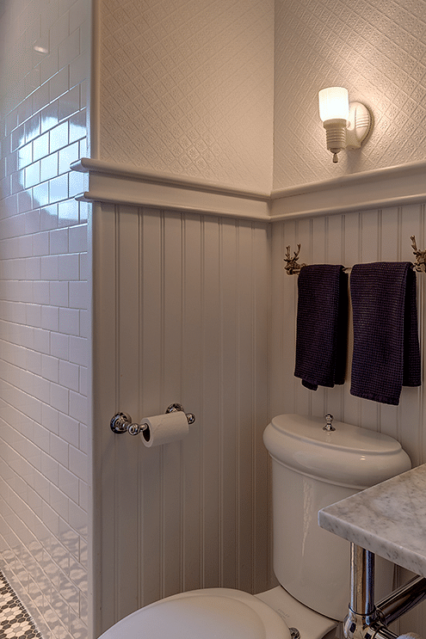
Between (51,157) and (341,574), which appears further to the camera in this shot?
(51,157)

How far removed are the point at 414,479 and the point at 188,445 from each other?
2.53 ft

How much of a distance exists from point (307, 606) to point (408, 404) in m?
0.58

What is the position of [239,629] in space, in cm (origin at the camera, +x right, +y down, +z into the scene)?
(7, 68, 113)

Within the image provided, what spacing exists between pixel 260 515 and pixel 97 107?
4.45ft

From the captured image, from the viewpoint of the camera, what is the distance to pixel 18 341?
1987 mm

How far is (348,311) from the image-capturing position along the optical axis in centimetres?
150

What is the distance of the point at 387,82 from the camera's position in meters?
1.38

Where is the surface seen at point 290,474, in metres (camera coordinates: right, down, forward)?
(0.22, 0.42, 1.38)

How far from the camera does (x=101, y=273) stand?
1410 mm

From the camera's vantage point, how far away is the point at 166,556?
155 centimetres

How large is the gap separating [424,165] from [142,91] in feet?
2.61

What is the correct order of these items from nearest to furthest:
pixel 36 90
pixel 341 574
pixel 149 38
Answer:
1. pixel 341 574
2. pixel 149 38
3. pixel 36 90

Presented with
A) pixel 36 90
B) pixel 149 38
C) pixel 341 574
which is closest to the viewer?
pixel 341 574

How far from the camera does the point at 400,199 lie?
131 cm

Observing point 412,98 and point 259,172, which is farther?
point 259,172

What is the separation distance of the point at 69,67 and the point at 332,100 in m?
0.75

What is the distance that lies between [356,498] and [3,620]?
1583 mm

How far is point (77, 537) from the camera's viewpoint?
1.50m

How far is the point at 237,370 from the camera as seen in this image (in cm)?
170

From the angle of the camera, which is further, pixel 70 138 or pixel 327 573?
pixel 70 138

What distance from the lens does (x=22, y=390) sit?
1957mm

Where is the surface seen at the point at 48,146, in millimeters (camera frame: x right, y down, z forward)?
(-490, -530, 1686)
